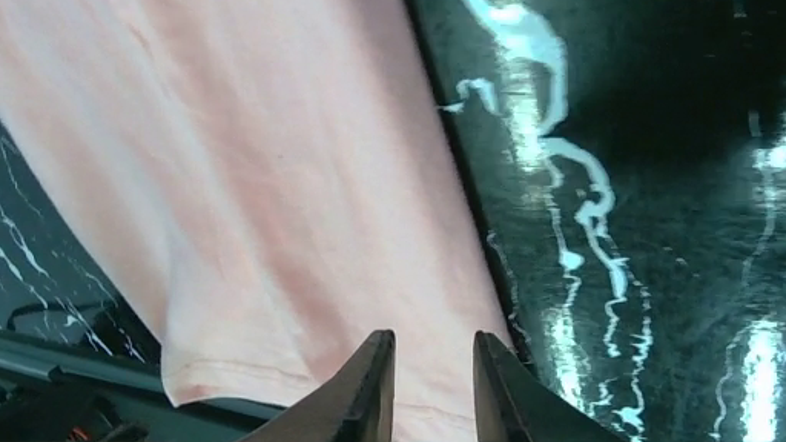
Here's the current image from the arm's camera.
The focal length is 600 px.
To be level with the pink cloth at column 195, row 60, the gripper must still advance 0.109 m.
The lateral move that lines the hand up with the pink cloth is 0.083 m left.
